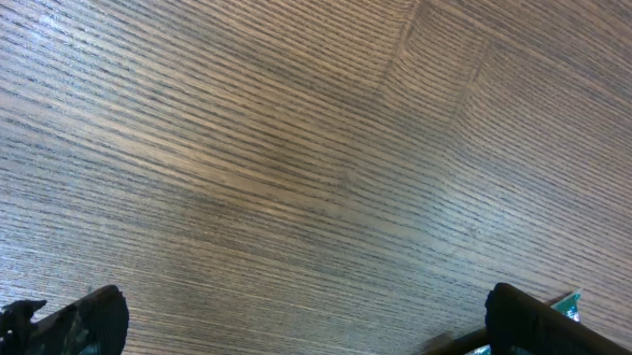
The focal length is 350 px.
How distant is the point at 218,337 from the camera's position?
0.458 feet

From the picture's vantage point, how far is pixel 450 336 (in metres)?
0.171

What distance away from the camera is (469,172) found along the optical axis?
15.8cm

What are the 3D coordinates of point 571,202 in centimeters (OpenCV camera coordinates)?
(12.9, 1.3, 17.7)

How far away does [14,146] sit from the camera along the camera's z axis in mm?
111

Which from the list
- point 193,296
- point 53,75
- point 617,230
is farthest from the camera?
point 617,230

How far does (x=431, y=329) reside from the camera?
0.548ft

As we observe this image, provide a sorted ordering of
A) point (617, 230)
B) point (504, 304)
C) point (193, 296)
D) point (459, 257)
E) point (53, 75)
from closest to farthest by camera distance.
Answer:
point (504, 304) < point (53, 75) < point (193, 296) < point (459, 257) < point (617, 230)

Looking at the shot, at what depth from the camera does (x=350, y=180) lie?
0.471 ft

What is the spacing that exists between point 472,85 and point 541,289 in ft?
0.374

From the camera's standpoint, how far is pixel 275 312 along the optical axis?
0.474 ft

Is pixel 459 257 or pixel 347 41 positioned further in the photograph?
pixel 459 257

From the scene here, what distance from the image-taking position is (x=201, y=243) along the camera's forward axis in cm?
13.2

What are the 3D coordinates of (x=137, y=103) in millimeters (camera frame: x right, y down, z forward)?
(-61, -25, 118)

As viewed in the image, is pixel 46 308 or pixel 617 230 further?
pixel 617 230

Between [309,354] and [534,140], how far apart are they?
5.62 inches

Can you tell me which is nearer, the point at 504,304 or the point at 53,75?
the point at 504,304

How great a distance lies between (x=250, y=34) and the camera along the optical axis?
12.4cm

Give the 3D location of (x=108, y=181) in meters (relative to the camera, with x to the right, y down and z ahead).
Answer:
(-0.072, 0.001, 0.120)

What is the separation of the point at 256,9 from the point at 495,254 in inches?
6.00

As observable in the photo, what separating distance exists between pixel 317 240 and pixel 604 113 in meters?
0.156

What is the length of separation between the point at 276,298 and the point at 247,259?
0.070ft

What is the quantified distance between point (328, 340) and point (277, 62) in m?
0.118
